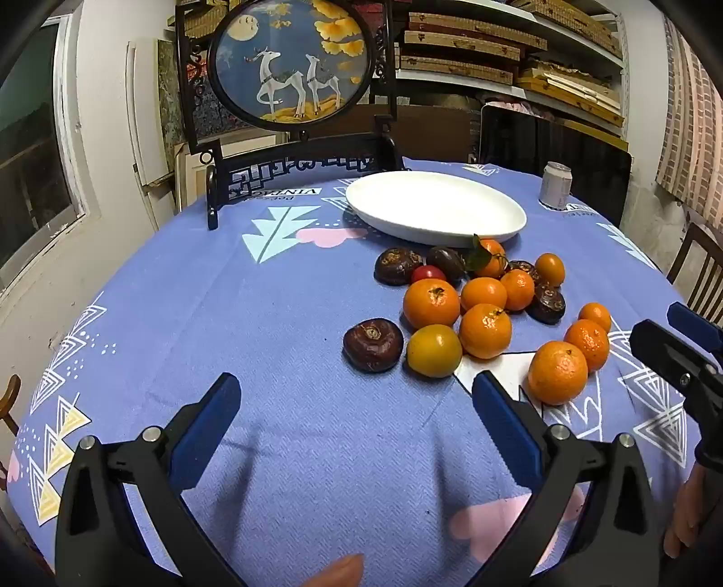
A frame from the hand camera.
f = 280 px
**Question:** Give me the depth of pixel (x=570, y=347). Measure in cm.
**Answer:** 15 cm or so.

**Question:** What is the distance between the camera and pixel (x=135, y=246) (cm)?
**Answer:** About 102 cm.

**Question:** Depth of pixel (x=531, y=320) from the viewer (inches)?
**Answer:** Pixel (x=531, y=320) sits about 9 in away.

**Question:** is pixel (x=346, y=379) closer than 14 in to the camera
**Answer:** yes

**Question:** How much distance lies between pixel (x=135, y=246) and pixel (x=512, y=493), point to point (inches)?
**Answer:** It comes to 60 in.

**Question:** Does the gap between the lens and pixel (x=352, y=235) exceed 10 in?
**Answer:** yes

